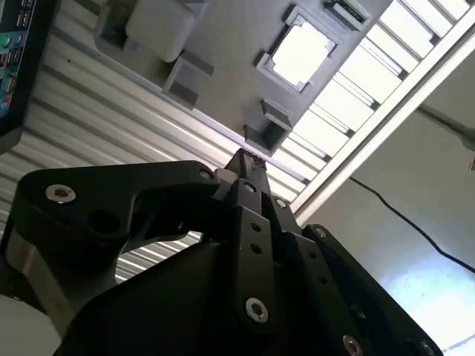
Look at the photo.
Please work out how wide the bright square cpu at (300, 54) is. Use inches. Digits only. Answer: 1.7
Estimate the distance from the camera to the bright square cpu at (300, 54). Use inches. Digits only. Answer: 10.8
